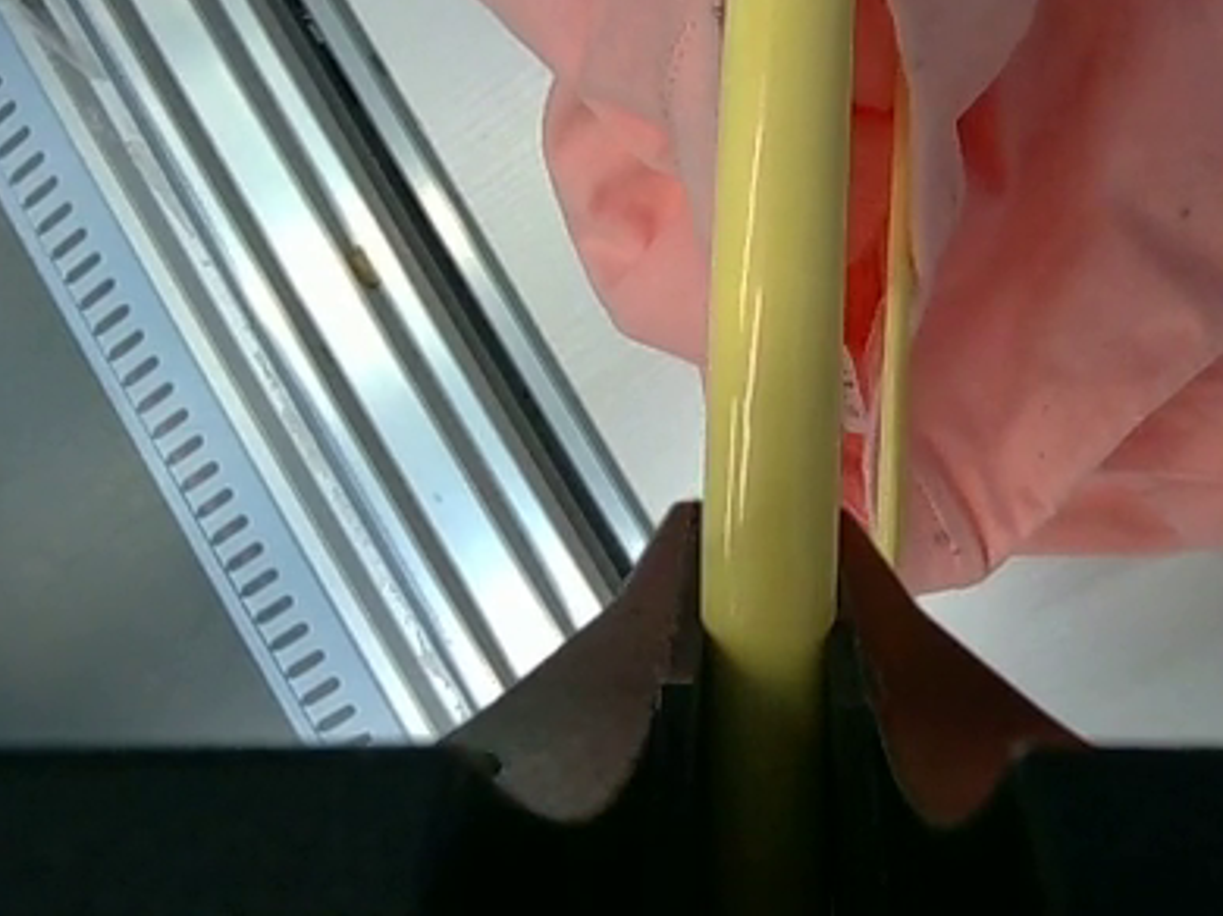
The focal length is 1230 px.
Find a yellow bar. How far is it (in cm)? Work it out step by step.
Location: (785, 73)
Endpoints: (709, 403), (838, 406)
Apparent size = sqrt((838 - 709)^2 + (406 - 403)^2) = 129 px
Physical size ≈ 1.0 cm
Distance from the camera = focal length * physical size / apparent size = 1230 * 1.0 / 129 = 9.5 cm
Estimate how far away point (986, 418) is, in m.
0.293
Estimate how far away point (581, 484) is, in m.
0.403
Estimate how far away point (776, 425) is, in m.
0.098
